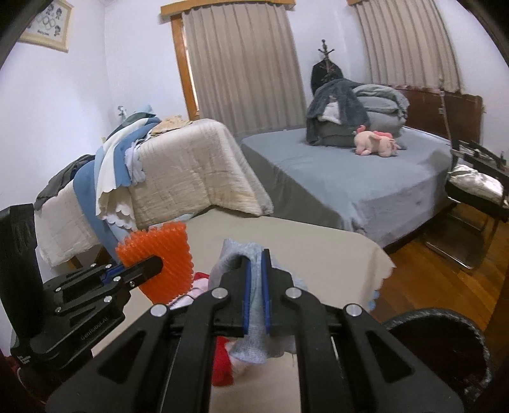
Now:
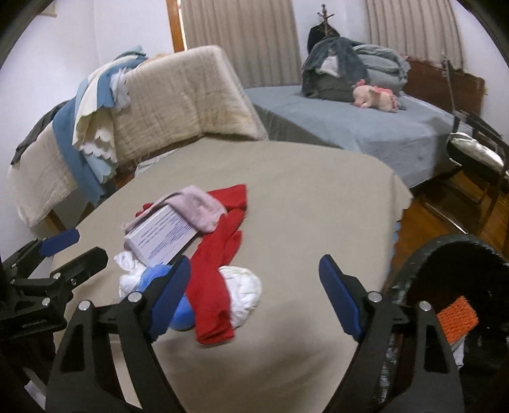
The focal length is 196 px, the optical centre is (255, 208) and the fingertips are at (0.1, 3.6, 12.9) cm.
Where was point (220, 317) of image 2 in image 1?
[225, 375]
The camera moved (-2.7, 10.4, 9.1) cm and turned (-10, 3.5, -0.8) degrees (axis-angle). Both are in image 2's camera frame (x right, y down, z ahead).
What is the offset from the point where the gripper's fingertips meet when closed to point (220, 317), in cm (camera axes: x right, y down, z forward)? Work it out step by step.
Same point in image 1: (225, 375)
Lens distortion: too large to triangulate
Depth ≈ 12.8 cm
Right of the camera ≈ -2.6 cm
Down from the camera ≈ 8.1 cm
Offset = (right, down, depth) - fingertips = (-2.6, 8.1, 12.8) - (0.1, 3.6, 12.9) = (-2.7, 4.5, -0.1) cm
Would the fingertips close on that exact spot? no
